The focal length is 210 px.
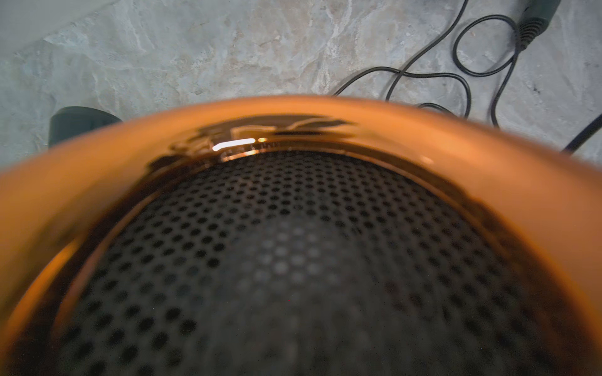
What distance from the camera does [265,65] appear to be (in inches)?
11.83

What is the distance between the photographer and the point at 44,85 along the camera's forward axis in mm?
296

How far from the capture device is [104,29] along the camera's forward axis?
306mm

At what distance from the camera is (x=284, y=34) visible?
306mm

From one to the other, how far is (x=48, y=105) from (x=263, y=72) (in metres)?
0.30

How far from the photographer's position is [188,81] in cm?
29.7

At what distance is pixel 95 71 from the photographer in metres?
0.30

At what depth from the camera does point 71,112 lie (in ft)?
0.71

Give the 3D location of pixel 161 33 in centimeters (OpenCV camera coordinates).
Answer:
(-19.2, -22.1, 30.5)

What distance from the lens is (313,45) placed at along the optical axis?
304mm

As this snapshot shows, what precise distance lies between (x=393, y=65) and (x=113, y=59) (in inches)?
15.76

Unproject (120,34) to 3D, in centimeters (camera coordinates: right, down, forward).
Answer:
(-25.0, -21.9, 30.5)

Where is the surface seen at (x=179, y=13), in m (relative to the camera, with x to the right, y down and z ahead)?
(-0.167, -0.251, 0.309)

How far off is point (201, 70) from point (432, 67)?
0.33 meters

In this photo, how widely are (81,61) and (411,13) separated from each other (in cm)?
48.3

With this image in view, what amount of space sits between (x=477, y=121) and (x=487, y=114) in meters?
0.02

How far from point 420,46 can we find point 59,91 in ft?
1.70

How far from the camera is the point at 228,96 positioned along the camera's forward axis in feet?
0.97
